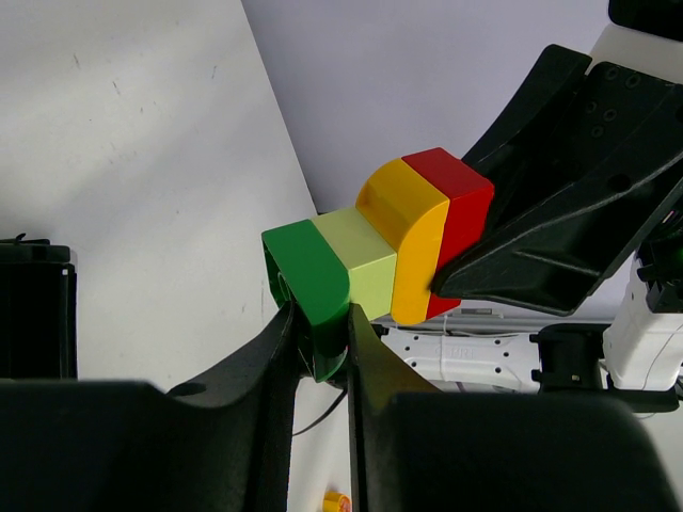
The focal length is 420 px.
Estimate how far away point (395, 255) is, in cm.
14.2
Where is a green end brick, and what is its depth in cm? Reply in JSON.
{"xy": [306, 271], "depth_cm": 13.7}
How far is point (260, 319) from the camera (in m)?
0.56
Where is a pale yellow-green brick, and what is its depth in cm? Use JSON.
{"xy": [361, 250], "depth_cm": 14.2}
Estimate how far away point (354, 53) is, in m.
0.58
